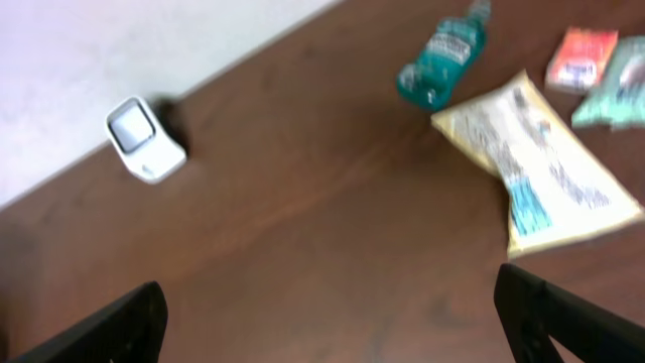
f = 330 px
The separation between the fingertips and the packet at <571, 205> measures 38.2 centimetres.
The separation between the fingertips and the teal mouthwash bottle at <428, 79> measures 42.0 centimetres.
